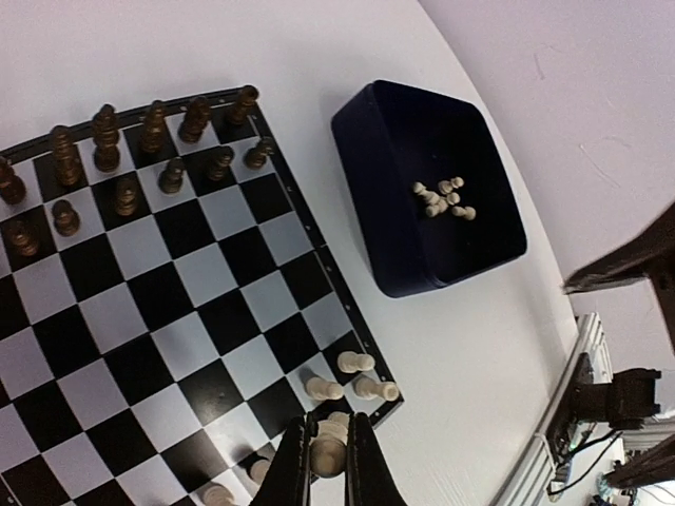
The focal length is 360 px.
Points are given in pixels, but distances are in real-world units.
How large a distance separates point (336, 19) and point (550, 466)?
2.170 ft

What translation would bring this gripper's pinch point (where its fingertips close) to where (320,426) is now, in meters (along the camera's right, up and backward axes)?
(-0.002, -0.005, -0.014)

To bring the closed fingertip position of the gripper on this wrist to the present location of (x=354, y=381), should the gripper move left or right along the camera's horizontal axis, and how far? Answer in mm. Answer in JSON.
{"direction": "right", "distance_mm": 20}

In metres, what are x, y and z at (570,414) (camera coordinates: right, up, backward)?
(0.365, -0.252, -0.414)

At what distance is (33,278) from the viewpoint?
0.500 feet

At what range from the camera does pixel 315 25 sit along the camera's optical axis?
35.0cm

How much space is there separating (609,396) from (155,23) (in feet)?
2.27

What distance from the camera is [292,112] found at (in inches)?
11.76

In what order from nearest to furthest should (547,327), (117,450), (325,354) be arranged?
(117,450)
(325,354)
(547,327)

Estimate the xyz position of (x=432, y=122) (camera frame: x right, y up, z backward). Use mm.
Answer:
(121, 143, -382)

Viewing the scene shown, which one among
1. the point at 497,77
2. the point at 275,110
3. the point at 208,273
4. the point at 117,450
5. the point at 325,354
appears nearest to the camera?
the point at 117,450

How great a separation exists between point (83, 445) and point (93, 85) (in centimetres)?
24.0

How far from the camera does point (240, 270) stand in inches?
8.80

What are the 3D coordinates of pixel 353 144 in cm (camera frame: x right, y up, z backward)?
(2.2, 8.6, -29.4)

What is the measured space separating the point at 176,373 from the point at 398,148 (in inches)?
11.63

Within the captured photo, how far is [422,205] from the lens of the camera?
0.35 meters

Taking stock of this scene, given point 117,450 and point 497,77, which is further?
point 497,77

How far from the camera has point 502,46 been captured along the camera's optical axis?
47.6 centimetres

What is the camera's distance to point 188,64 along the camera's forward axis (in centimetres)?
25.4

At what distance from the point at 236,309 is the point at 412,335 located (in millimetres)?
165

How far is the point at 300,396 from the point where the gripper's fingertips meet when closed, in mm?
138

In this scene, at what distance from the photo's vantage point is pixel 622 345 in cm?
50.3

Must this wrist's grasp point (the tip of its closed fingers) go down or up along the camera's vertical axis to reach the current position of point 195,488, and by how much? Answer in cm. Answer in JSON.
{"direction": "down", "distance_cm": 9.0}

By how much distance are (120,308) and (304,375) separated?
0.12 m

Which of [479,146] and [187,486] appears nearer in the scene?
[187,486]

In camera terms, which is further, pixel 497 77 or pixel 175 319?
pixel 497 77

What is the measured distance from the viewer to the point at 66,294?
0.16 metres
